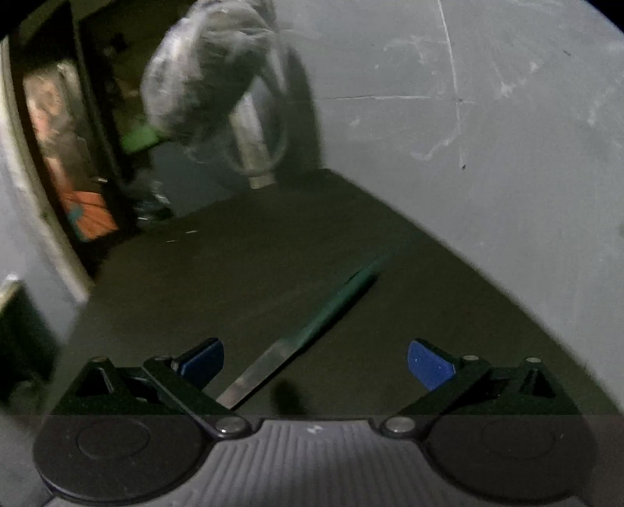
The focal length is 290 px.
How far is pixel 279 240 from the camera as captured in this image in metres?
0.353

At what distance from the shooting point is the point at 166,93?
1.291 ft

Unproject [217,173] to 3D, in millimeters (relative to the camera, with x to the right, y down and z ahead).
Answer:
(-389, -376, 1051)

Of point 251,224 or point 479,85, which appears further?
point 251,224

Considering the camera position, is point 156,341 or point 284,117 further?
point 284,117

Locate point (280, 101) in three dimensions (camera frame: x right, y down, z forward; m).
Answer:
(-0.087, -0.408, 0.617)

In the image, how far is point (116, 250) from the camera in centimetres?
49.3

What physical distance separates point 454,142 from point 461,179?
1.32 inches

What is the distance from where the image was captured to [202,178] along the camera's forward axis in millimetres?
1056

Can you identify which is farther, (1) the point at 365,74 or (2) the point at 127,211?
(2) the point at 127,211

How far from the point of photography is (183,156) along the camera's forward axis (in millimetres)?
998

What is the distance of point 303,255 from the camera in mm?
315

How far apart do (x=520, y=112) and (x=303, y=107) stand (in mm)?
525

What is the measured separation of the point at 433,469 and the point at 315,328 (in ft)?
0.591

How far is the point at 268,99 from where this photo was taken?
63.0 centimetres

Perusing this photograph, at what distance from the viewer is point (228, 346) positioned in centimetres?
22.7

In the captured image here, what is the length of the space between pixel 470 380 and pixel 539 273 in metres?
0.162

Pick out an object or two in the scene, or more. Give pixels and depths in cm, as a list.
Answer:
- grey tiled wall [488, 156]: 18.2 cm
- plastic bag [207, 78]: 37.9 cm
- dark table [234, 281]: 30.2 cm
- knife [335, 308]: 22.6 cm
